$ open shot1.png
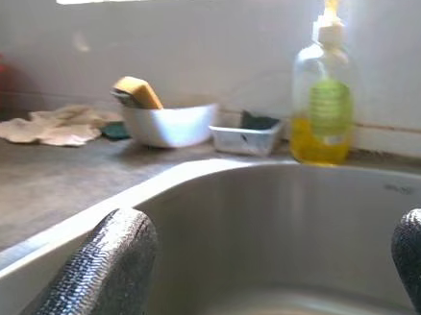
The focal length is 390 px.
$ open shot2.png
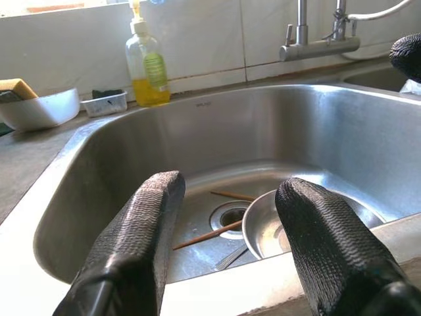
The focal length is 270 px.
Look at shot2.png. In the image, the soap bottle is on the left.
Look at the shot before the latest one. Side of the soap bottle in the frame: right.
